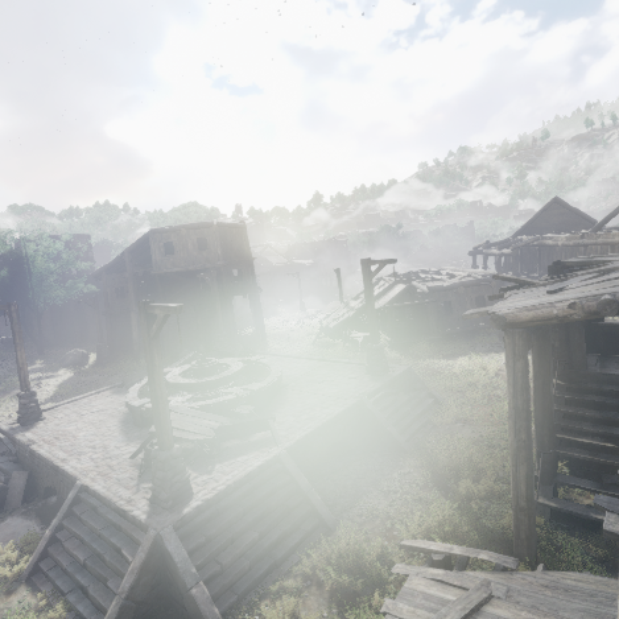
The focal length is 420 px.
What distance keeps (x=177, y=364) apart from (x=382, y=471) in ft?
36.1

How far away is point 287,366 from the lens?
67.6ft

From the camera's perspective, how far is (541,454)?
1111cm

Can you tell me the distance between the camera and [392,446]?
584 inches

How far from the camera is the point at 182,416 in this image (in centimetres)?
1340

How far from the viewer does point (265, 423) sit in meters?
13.4

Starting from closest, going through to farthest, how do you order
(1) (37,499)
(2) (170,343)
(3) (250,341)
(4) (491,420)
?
(1) (37,499) < (4) (491,420) < (2) (170,343) < (3) (250,341)

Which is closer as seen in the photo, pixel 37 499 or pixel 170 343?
pixel 37 499

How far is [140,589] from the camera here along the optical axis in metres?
8.86

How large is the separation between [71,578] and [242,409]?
6.04 meters

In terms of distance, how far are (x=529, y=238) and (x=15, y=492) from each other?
120ft

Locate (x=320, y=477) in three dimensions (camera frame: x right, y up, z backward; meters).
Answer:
(0.27, -5.14, -13.70)

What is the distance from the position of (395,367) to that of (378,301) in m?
14.0

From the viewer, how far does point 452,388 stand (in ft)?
68.1

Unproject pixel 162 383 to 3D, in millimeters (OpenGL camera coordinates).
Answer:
(-3508, -1730, -10054)

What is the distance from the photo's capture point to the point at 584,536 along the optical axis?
10.2 meters

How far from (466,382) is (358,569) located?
12.5 meters

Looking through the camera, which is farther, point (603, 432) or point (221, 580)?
point (603, 432)

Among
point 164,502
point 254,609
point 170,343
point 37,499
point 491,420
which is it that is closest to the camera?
point 254,609

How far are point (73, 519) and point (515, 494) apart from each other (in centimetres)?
1055

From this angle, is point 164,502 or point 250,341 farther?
point 250,341

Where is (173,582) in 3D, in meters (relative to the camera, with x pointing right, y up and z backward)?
(-2.83, -5.58, -9.12)

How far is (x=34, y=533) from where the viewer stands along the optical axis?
1178cm
